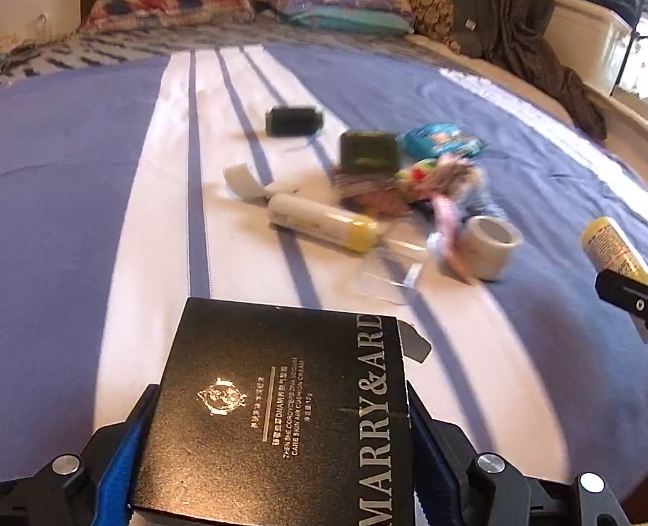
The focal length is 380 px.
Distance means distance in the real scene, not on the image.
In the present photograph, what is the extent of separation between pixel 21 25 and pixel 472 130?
2060 millimetres

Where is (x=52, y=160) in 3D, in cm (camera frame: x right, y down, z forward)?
(-24.6, -10.1, 27.6)

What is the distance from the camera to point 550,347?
0.590 ft

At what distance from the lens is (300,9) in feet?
4.037

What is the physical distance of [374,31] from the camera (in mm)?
1352

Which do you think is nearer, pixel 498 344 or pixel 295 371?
pixel 295 371

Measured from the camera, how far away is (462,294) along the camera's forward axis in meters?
0.198

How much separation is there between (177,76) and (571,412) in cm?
63.2

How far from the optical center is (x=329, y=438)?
0.284 feet

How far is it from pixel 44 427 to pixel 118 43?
4.028 ft

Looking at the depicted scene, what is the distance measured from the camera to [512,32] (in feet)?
3.776

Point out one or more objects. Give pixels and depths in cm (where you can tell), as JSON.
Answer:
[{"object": "bottle", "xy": [615, 252]}, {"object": "flat black box", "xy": [279, 419], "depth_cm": 9.0}]

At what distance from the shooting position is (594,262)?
0.192 meters

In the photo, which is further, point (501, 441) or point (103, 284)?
point (103, 284)

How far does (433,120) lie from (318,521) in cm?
49.7

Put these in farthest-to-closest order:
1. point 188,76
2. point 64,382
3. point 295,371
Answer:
point 188,76 > point 64,382 > point 295,371

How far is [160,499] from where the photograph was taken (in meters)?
0.069

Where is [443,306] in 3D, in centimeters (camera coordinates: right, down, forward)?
(6.3, 2.2, 19.0)
